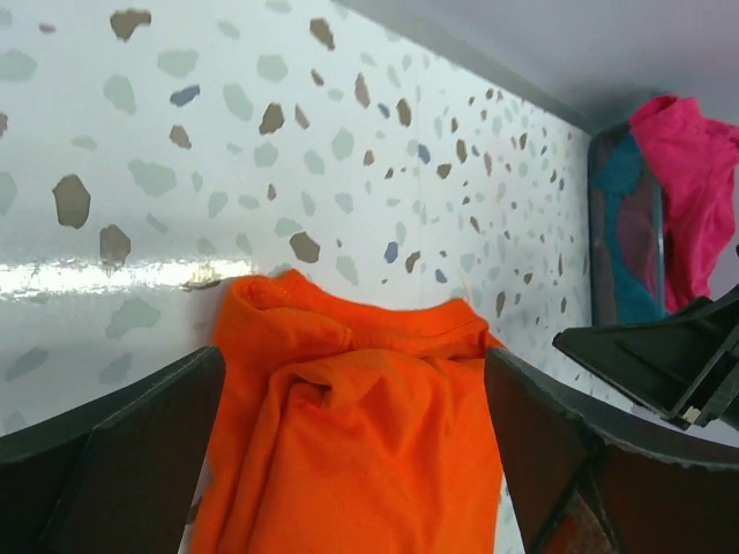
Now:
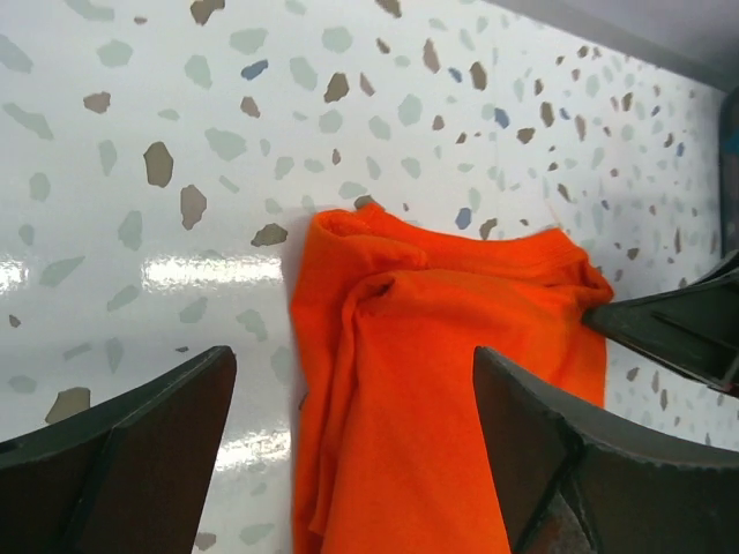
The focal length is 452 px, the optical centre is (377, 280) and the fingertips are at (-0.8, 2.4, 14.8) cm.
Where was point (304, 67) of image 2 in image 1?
[238, 95]
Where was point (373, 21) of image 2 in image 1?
[308, 51]
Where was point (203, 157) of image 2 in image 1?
[127, 193]
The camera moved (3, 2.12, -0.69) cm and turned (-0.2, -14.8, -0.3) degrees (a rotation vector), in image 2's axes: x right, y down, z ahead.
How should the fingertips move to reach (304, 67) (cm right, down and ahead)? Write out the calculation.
Same point in image 1: (238, 95)
Lens distortion: small
With the camera's turn undone = (238, 95) rotated by (0.2, 14.8, 0.3) degrees = (360, 101)
Parallax in x = 360 - 304 = 56 px
Pixels from centre = 360 - 377 = -17 px
Depth = (focal length * move right - pixels from centre * move ahead) / parallax = (452 * 3 - (-17) * (-0.69)) / 56 = (1356 - 11.73) / 56 = 1344.27 / 56 = 24.0 cm
Right of the camera = (x - centre x) * depth / focal length = (304 - 377) * 24.0 / 452 = -3.9 cm
Down from the camera = (y - centre y) * depth / focal length = (67 - 280) * 24.0 / 452 = -11.3 cm
From the fingertips = (right, down, depth) - fingertips = (-3.9, -11.3, 24.0) - (-0.8, 2.4, 14.8) = (-3.1, -13.7, 9.2) cm
Would the fingertips close on that exact spot? no
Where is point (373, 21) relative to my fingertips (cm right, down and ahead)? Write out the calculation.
Same point in image 1: (308, 51)
Lens distortion: small
With the camera's turn undone = (308, 51) rotated by (0.2, 14.8, 0.3) degrees = (427, 50)
Parallax in x = 427 - 373 = 54 px
Pixels from centre = 427 - 377 = 50 px
Depth = (focal length * move right - pixels from centre * move ahead) / parallax = (452 * 3 - 50 * (-0.69)) / 54 = (1356 - (-34.5)) / 54 = 1390.5 / 54 = 25.8 cm
Right of the camera ≈ -0.2 cm
Down from the camera ≈ -15.0 cm
From the fingertips = (right, down, depth) - fingertips = (-0.2, -15.0, 25.8) - (-0.8, 2.4, 14.8) = (0.6, -17.4, 11.0) cm
Would the fingertips close on that exact spot? no
